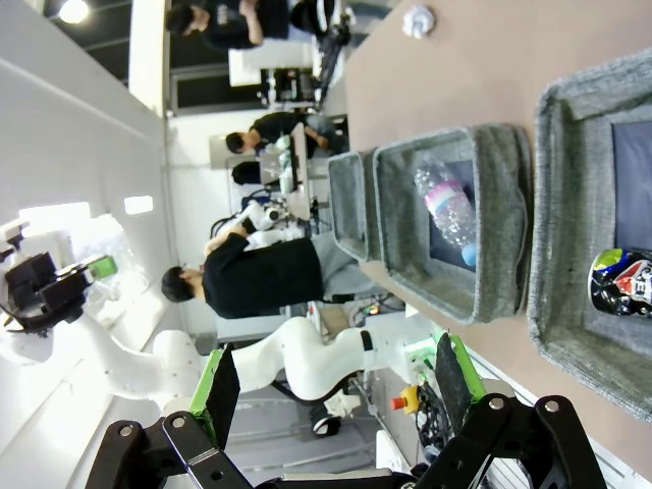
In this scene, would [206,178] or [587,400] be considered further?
[206,178]

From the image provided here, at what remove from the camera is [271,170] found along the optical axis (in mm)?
2876

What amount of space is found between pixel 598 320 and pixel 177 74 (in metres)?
6.64

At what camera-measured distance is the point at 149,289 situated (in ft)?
13.55

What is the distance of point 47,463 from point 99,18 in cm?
564.5

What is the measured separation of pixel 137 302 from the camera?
142.27 inches

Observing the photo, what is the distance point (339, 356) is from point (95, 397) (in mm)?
2339

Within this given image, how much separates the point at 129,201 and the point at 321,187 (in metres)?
2.59

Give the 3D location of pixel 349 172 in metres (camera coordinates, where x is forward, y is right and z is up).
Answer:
(0.955, 0.071, 0.210)

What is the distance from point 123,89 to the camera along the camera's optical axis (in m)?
3.80

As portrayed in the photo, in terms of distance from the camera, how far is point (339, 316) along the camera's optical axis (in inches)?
105.64

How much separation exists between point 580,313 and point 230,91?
6.25m

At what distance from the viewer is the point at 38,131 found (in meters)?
1.98

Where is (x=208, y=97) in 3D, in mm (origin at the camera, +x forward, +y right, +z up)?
(5613, -1890, 2578)

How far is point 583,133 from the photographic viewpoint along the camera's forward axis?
25.6cm

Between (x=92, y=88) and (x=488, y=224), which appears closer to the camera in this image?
(x=488, y=224)

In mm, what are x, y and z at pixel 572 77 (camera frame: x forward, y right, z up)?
(199, 175, 123)

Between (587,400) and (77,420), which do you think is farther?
(77,420)

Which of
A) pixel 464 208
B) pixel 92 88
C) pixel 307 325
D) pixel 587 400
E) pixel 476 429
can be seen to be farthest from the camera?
pixel 92 88

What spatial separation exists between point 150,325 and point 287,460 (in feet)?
6.96

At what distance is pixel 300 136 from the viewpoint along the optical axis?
2.21 m

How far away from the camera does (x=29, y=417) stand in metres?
1.42

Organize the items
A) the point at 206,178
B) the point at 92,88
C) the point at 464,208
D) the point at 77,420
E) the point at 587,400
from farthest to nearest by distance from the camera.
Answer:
the point at 206,178
the point at 92,88
the point at 77,420
the point at 464,208
the point at 587,400
